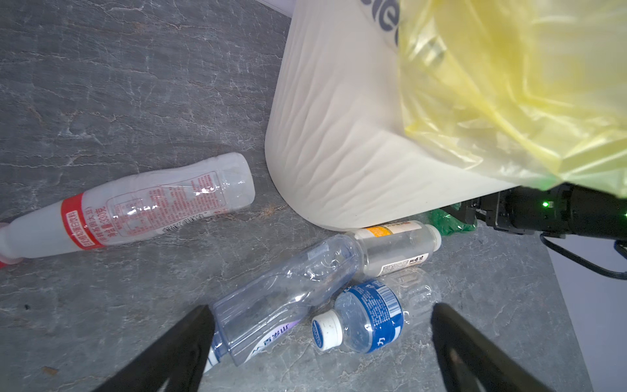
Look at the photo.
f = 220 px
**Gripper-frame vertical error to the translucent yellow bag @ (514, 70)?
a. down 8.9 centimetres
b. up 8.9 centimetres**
b.

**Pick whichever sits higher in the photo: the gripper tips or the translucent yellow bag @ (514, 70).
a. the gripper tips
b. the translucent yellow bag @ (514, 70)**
b.

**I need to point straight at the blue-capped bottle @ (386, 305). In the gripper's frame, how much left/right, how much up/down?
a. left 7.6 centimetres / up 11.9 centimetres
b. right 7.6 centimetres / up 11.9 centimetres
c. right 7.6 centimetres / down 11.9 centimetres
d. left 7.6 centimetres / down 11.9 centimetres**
c.

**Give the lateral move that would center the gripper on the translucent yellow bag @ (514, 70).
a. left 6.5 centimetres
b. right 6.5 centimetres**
b.

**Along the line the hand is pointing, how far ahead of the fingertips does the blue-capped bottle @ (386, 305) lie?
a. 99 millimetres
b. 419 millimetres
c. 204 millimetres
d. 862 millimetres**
a.

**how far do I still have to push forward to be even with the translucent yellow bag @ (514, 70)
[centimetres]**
1.9 centimetres

